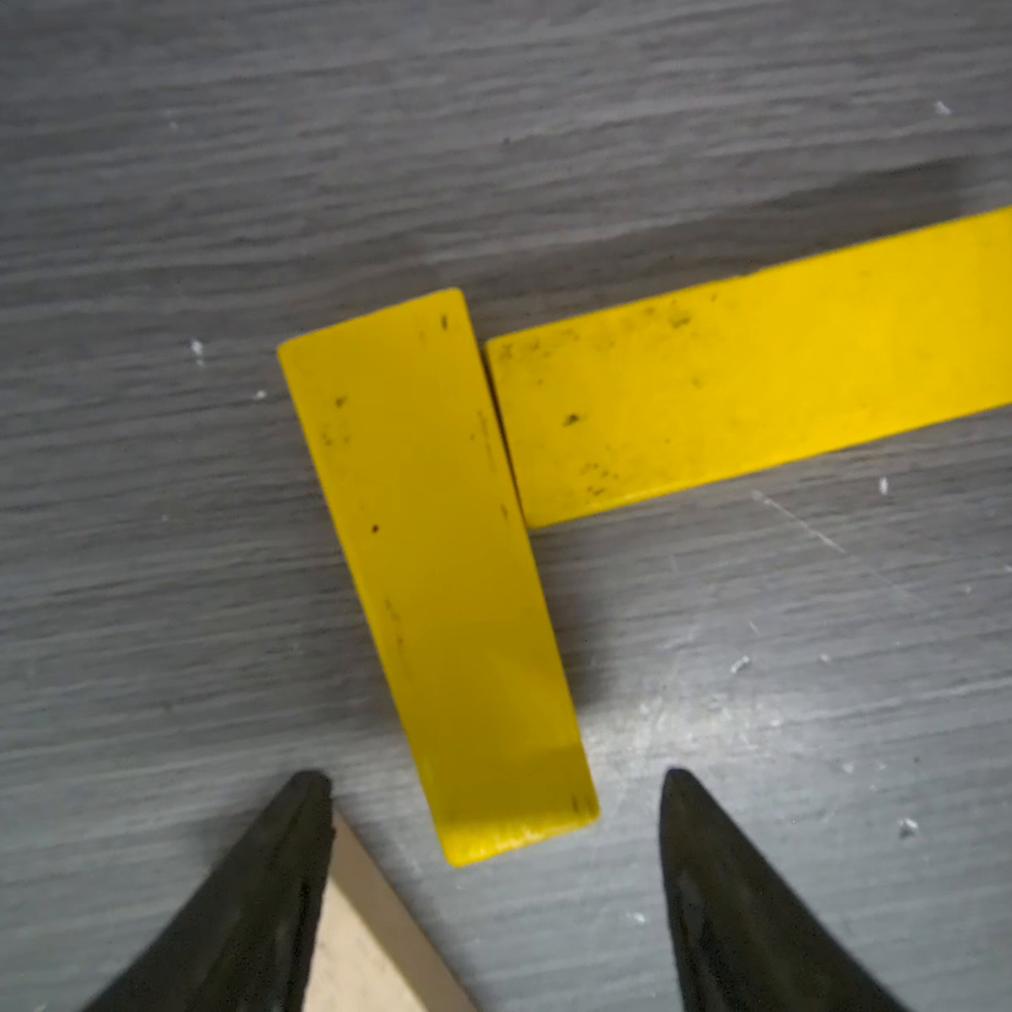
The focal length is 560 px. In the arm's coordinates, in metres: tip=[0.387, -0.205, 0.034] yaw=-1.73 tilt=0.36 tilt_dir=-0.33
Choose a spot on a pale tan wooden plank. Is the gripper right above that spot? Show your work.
Pale tan wooden plank: at (367, 928)
Spot straight below the gripper: (480, 806)
Error right in the picture ~ -0.020 m
Error up in the picture ~ -0.023 m
Picture right, in the arm's axes = (cos(yaw), sin(yaw)) = (cos(-1.73), sin(-1.73)) = (-0.159, -0.987)
Picture up, in the arm's axes = (-sin(yaw), cos(yaw)) = (0.987, -0.159)
Move = error right * picture right + error up * picture up = -0.020 * (-0.159, -0.987) + (-0.023) * (0.987, -0.159) = (-0.020, 0.023) m
Goal = tip + move = (0.387, -0.205) + (-0.020, 0.023) = (0.367, -0.182) m
Distance to move = sqrt((-0.020)**2 + 0.023**2) = 0.030 m
Lined up (within 0.02 m)? 0.030 >= 0.02, so no
